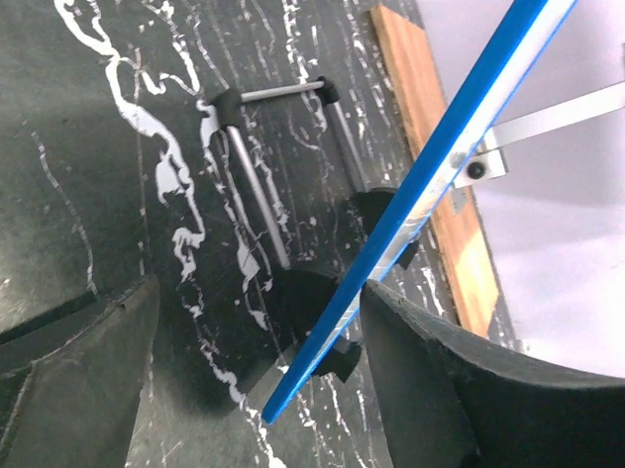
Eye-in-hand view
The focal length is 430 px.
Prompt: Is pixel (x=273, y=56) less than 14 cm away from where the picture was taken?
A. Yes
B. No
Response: B. No

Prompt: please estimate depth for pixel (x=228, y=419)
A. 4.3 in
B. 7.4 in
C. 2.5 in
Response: B. 7.4 in

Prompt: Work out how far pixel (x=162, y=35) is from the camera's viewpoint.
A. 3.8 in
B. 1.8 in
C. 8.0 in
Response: C. 8.0 in

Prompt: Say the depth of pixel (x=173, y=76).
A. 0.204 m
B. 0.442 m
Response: A. 0.204 m

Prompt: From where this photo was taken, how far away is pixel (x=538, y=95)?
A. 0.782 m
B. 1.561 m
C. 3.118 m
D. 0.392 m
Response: A. 0.782 m

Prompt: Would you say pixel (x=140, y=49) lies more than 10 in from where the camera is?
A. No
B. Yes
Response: A. No

